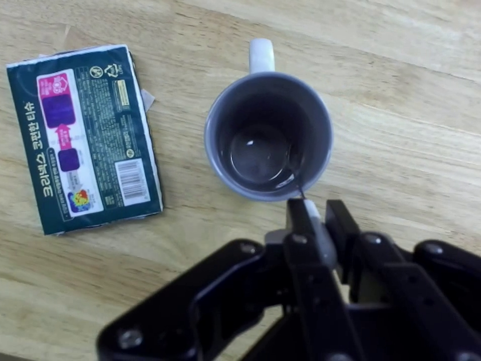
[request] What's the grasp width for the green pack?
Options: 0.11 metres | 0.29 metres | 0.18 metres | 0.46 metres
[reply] 0.11 metres
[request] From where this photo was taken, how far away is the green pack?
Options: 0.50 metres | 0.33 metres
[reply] 0.33 metres
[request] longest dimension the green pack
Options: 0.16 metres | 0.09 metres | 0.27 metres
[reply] 0.16 metres
